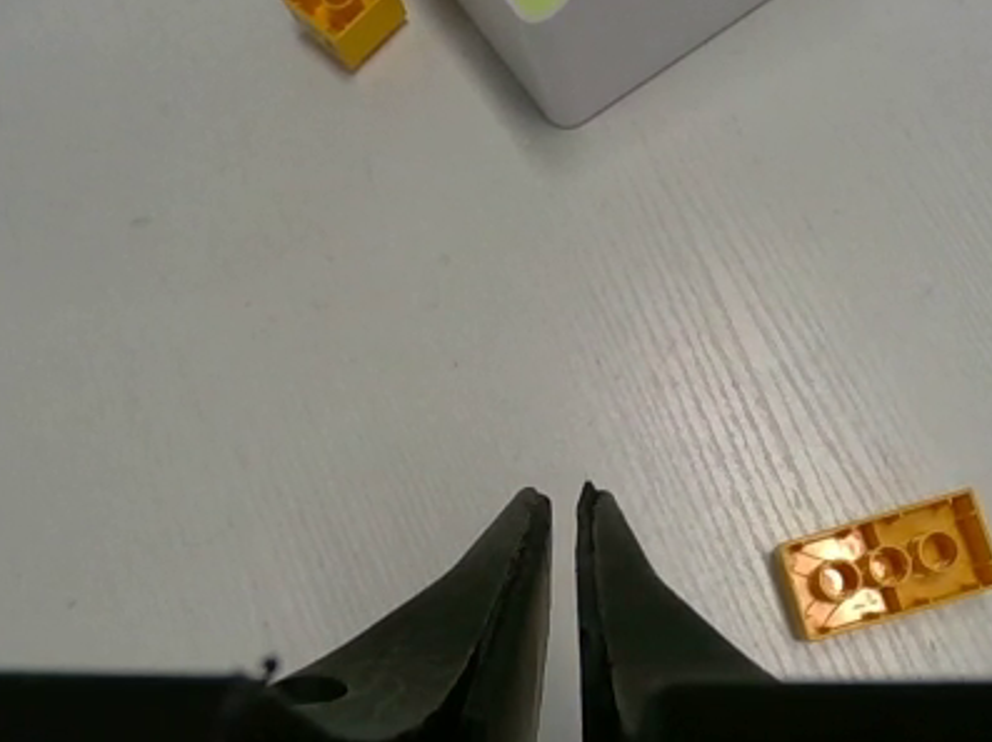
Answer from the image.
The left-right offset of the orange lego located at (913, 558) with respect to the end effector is 4.1 inches to the right.
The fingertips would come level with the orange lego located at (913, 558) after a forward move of 3.0 inches.
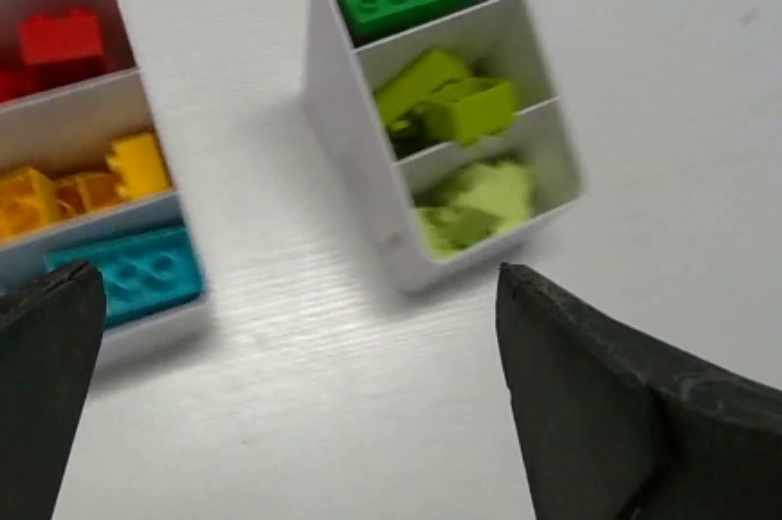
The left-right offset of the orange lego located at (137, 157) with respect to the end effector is 3.3 inches to the left.
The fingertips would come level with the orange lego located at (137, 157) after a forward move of 5.9 inches.
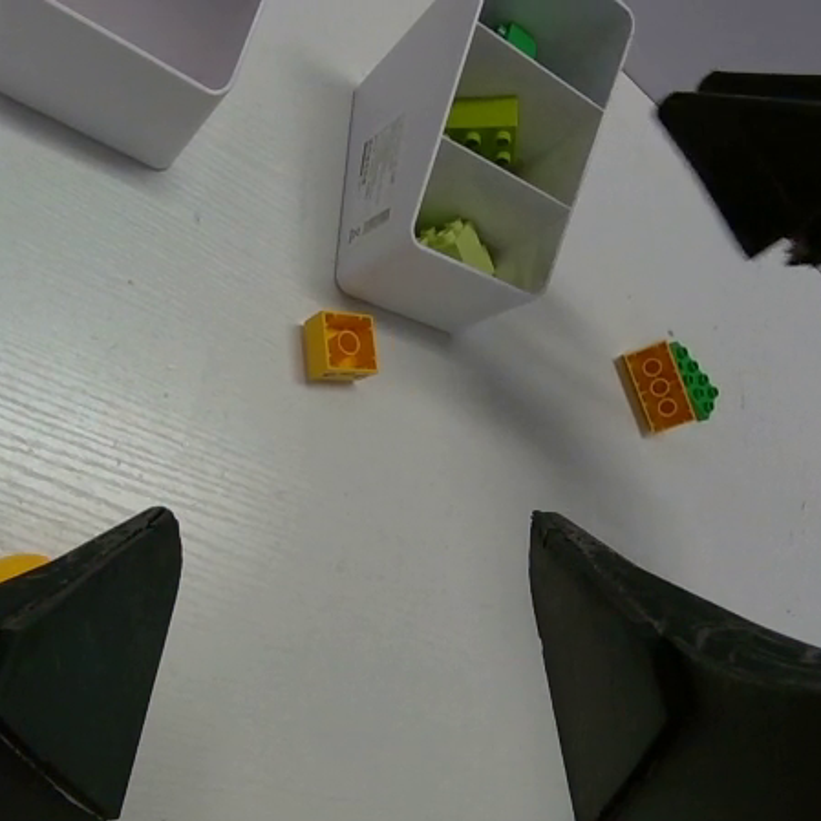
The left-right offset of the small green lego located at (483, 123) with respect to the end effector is 2.3 inches to the right.
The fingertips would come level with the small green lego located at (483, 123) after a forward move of 11.3 inches.
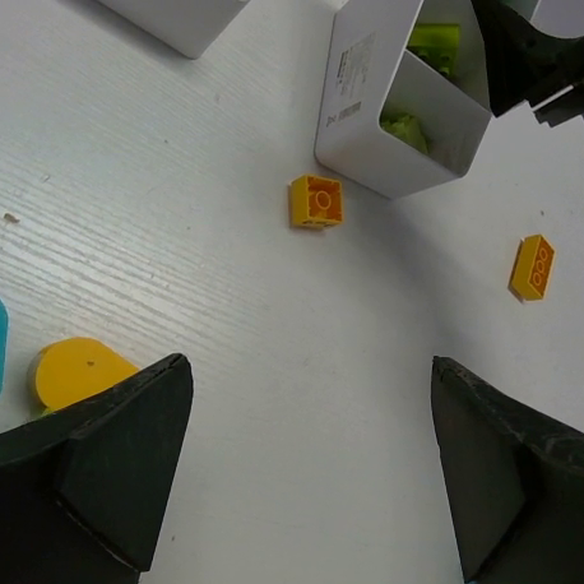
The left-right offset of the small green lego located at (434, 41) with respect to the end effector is 3.1 inches to the right.
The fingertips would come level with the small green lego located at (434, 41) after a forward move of 11.5 inches.
